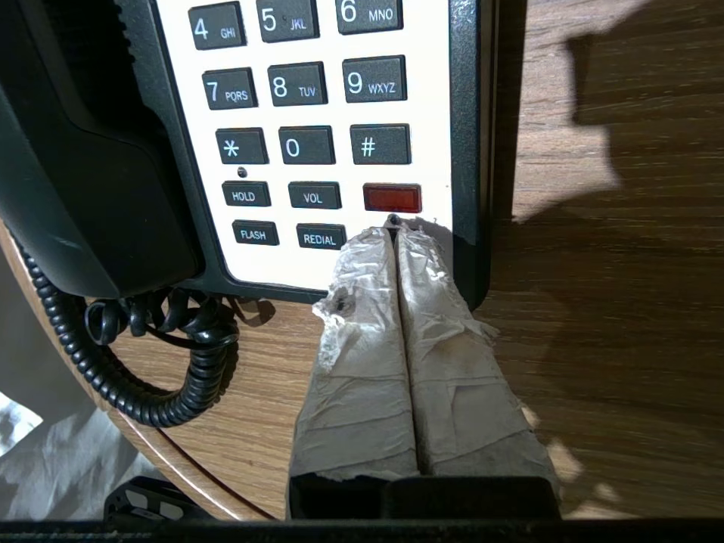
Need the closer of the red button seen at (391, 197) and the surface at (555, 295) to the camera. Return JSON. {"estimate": "red button seen at (391, 197)"}
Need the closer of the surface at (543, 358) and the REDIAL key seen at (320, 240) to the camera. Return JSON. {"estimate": "REDIAL key seen at (320, 240)"}
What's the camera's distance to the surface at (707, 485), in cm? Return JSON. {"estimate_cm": 15.3}
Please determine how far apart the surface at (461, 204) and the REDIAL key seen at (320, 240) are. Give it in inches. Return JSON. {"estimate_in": 1.6}
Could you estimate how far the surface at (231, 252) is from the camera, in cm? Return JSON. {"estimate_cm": 15.0}
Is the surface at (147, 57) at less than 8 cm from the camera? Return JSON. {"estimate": false}
